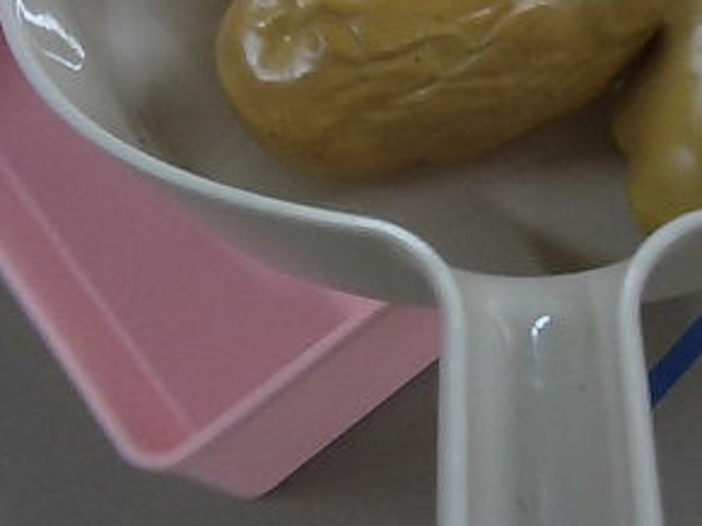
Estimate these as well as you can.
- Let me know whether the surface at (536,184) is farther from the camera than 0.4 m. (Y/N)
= N
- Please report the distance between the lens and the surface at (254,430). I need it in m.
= 0.370
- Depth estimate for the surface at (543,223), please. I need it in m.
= 0.212
